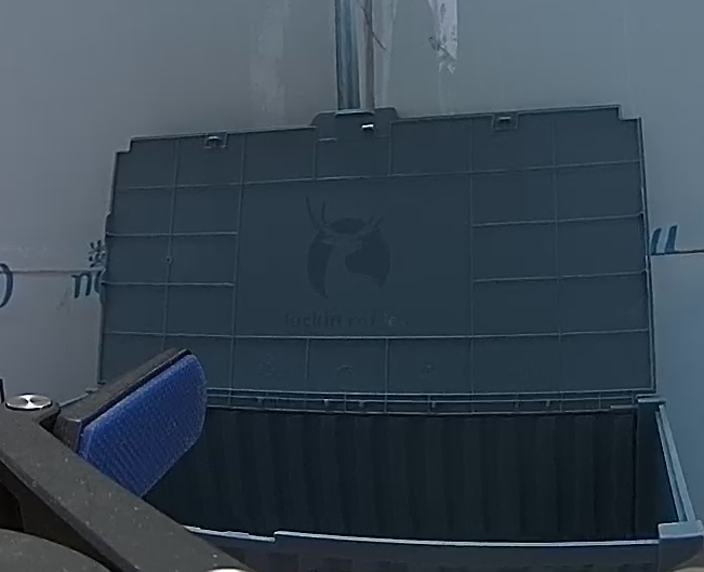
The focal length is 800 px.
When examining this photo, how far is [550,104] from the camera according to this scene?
0.276 metres

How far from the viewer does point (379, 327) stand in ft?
0.900

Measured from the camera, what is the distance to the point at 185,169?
1.004 feet

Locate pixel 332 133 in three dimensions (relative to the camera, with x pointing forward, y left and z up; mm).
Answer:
(289, 7, 55)

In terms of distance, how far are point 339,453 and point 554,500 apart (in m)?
0.074

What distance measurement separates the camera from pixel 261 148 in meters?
0.297

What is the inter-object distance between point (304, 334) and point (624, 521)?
0.125m

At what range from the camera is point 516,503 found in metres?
0.258

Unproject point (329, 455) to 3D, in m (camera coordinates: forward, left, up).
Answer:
(0.275, 0.009, -0.059)

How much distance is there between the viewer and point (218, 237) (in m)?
0.297

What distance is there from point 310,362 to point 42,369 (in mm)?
149

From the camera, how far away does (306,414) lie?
0.277 meters

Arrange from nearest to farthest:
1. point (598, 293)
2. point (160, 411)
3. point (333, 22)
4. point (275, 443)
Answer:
point (160, 411), point (598, 293), point (275, 443), point (333, 22)

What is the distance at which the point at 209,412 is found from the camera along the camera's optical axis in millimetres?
287

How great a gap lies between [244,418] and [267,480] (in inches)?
0.93

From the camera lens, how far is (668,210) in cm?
27.1

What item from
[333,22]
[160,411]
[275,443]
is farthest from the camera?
[333,22]

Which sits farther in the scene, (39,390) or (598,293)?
(39,390)

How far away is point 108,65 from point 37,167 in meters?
0.057

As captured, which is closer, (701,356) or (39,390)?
(701,356)

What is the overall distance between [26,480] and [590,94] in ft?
0.800

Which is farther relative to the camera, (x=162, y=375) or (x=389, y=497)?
(x=389, y=497)

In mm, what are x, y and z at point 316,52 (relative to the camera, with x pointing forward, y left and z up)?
(314, 15, 93)
